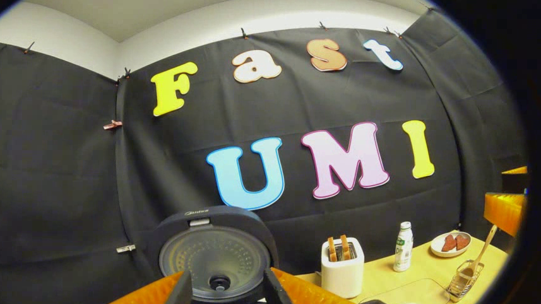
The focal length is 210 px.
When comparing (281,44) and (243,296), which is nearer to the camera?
(243,296)

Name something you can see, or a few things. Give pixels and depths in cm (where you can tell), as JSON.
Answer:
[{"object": "plate", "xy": [447, 243]}, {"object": "rice container", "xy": [410, 301]}, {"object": "small bottle", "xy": [403, 246]}, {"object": "white toaster", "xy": [343, 264], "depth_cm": 45.1}, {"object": "wire chopstick holder", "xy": [460, 279]}]

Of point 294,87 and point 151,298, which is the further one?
point 294,87

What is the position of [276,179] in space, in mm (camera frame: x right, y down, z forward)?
(28, 129, 839)

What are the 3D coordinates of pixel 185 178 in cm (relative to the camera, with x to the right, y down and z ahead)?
(-38.7, 13.2, 85.3)

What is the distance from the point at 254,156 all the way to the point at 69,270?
96.7 cm

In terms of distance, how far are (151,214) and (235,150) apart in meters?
0.547

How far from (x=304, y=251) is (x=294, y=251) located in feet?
0.149

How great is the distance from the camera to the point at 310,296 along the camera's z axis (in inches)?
3.51

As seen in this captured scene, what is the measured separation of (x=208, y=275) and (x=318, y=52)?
1.154 metres

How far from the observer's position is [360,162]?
81.3 cm

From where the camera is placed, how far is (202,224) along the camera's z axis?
27.5 cm

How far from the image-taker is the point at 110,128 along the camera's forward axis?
2.783 feet

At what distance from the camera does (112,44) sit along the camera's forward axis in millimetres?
1170

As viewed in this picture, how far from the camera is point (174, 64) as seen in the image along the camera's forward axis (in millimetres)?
1005

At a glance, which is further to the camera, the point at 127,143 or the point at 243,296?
the point at 127,143

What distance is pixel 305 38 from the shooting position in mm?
971

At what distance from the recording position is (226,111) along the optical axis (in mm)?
914
